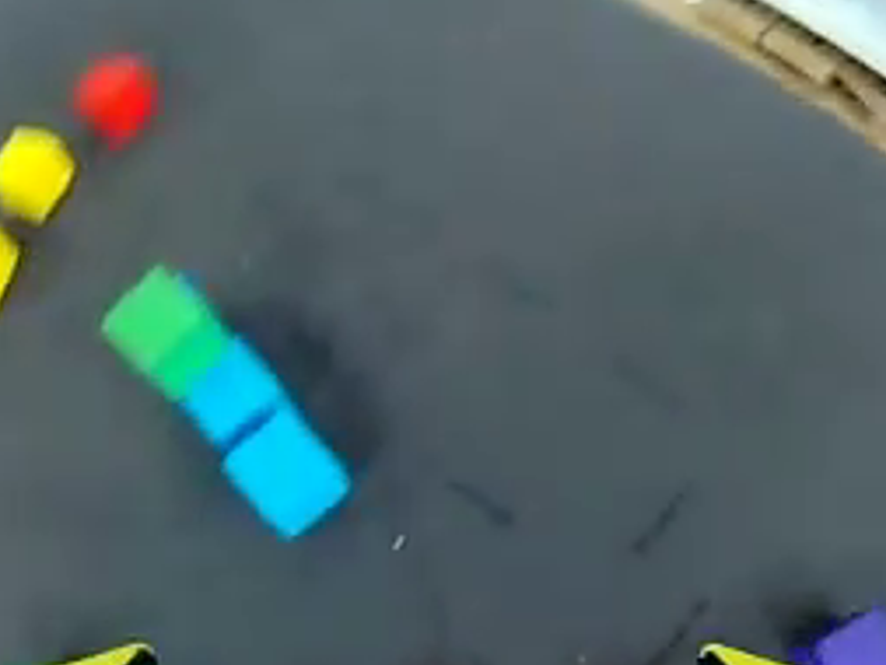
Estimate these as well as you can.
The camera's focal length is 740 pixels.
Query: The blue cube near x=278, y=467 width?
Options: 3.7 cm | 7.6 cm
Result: 3.7 cm
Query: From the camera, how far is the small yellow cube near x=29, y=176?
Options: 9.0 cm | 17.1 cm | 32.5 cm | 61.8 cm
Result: 32.5 cm
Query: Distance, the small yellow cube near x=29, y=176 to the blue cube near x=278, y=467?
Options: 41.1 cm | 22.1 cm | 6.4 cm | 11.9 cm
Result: 22.1 cm
